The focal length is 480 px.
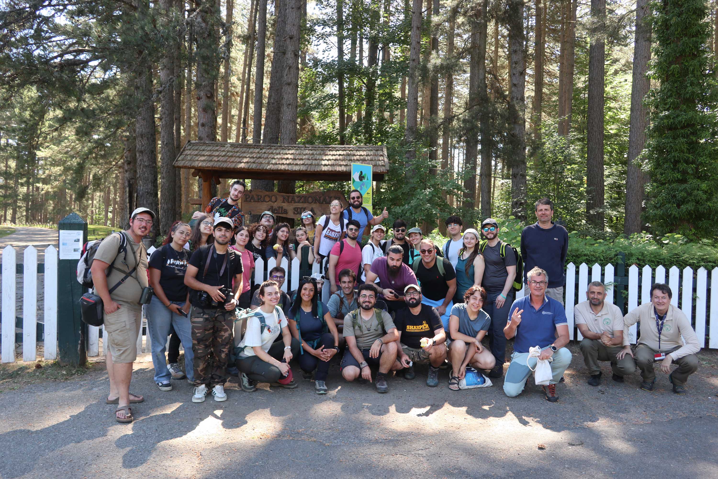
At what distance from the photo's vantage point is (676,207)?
994 cm

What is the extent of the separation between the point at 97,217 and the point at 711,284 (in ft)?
193

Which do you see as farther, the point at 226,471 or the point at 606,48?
the point at 606,48

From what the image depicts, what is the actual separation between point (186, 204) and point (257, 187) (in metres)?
13.3

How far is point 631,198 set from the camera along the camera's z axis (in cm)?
1330

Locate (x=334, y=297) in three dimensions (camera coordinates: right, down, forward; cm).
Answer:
(-30, 71, 581)

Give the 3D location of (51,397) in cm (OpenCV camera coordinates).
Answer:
(-311, 160, 484)

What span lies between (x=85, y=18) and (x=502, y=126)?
11085 millimetres

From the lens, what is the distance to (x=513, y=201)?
13.4 m

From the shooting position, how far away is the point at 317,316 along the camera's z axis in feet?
18.6

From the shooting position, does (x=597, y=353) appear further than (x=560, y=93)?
No

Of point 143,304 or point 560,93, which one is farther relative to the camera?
point 560,93

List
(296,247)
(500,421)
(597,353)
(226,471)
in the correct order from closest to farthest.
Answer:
(226,471) < (500,421) < (597,353) < (296,247)

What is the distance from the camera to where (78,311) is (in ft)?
18.4

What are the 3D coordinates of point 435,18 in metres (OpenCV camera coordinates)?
(2.41, -6.92, 14.91)

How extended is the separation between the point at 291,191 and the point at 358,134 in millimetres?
7894

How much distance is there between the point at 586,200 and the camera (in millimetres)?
15039

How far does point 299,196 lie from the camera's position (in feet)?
34.8

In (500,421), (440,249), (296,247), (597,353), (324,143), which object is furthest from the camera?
(324,143)

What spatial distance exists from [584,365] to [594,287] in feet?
4.30

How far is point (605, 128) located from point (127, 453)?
22.1 meters

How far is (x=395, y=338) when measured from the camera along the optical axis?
542cm

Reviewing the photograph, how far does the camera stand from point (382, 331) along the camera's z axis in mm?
5520
